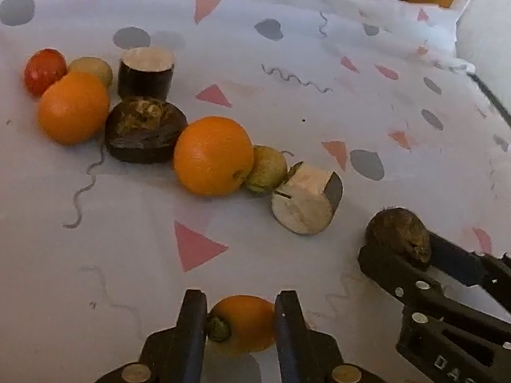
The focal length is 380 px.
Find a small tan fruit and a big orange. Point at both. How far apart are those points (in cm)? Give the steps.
Small tan fruit: at (267, 173), depth ≈ 19.6 cm
Big orange: at (212, 153), depth ≈ 17.5 cm
Difference across the image ≈ 2.8 cm
Depth difference = 19.6 - 17.5 = 2.1 cm
Straight-line distance = √(difference across the image² + depth difference²) = √(2.8² + 2.1²) = 3.5 cm
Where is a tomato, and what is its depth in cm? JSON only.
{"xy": [45, 67], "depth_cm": 19.0}
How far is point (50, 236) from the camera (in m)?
0.150
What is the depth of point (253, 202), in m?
0.203
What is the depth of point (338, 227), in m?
0.212
